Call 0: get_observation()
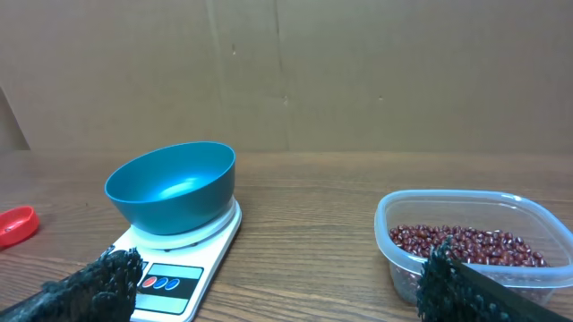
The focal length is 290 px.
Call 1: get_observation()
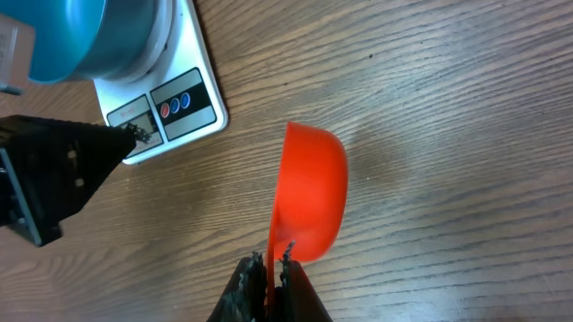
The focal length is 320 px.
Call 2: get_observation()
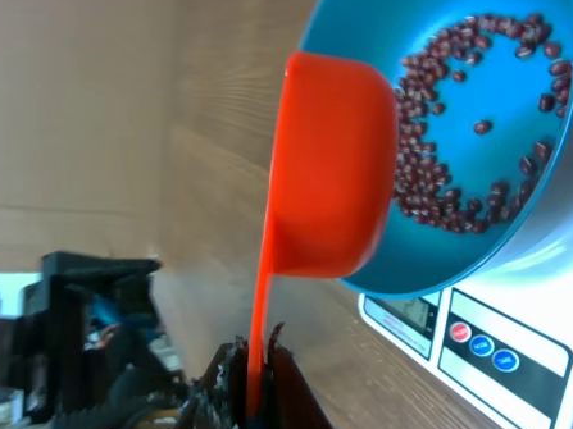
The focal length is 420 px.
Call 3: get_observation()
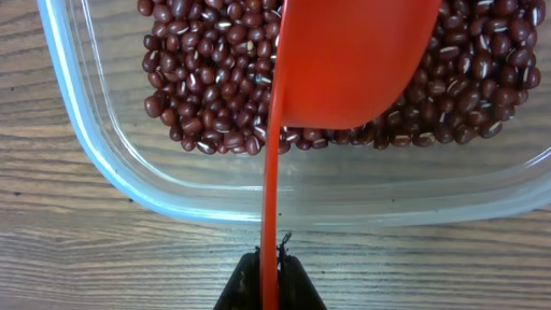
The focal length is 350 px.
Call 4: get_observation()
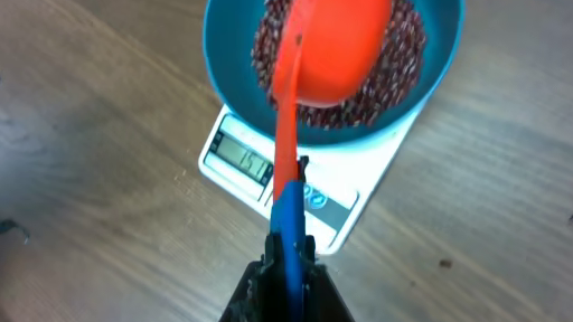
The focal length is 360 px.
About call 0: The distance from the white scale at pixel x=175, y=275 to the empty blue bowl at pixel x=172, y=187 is 6.5 inches.
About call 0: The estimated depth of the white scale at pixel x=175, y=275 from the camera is 12.6 inches.
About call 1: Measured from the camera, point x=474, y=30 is 8.8 inches away.
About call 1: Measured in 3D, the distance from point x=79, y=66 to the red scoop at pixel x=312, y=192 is 9.1 inches.
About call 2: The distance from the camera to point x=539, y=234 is 6.3 inches.
